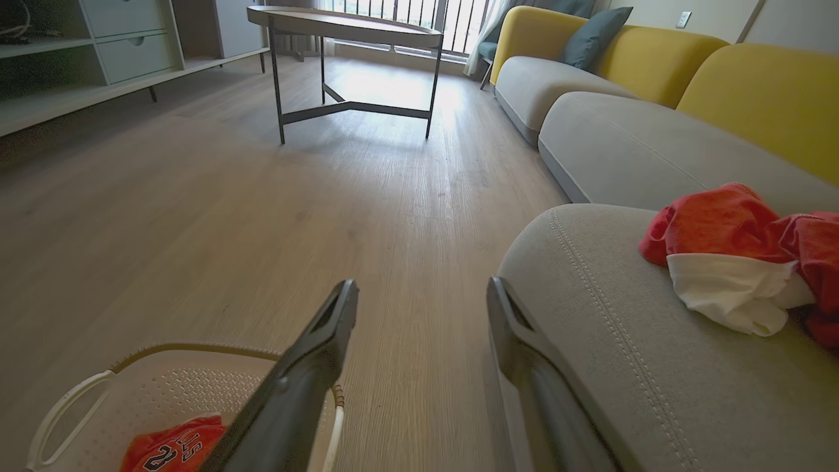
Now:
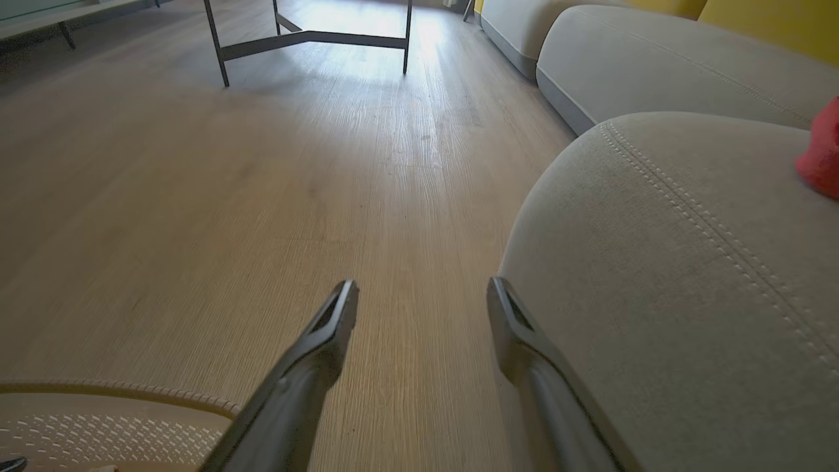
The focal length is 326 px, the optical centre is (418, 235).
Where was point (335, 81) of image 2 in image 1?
[369, 143]
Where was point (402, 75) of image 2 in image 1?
[425, 139]
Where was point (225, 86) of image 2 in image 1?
[281, 144]
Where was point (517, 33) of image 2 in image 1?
[524, 108]
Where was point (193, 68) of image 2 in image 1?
[254, 125]
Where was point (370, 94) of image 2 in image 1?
[397, 155]
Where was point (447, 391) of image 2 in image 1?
[447, 386]
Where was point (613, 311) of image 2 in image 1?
[539, 317]
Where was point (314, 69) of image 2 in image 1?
[353, 132]
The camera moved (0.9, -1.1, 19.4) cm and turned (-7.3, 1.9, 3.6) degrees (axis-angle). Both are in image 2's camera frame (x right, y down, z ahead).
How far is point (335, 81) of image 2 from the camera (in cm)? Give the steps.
Same point in image 1: (369, 143)
Lens distortion: small
Corrected for the turn = (369, 143) rotated by (7.3, -1.9, -3.6) degrees = (348, 99)
Disparity in y = 99 − 81 = 18 px
Pixels from centre = 99 − 235 = -136 px
Depth = (focal length × move down − pixels from centre × move ahead) ÷ disparity = (326 × (-1.1) − (-136) × 19.4) ÷ 18 = (-358.6 − (-2638.4)) ÷ 18 = 2279.8 ÷ 18 = 126.7 cm
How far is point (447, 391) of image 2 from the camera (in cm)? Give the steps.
Same point in image 1: (447, 386)
Lens distortion: small
Corrected for the turn = (447, 386) rotated by (7.3, -1.9, -3.6) degrees = (443, 336)
Disparity in y = 336 − 391 = -55 px
Pixels from centre = 336 − 235 = 101 px
Depth = (focal length × move down − pixels from centre × move ahead) ÷ disparity = (326 × (-1.1) − 101 × 19.4) ÷ (-55) = (-358.6 − 1959.4) ÷ (-55) = -2318 ÷ (-55) = 42.1 cm
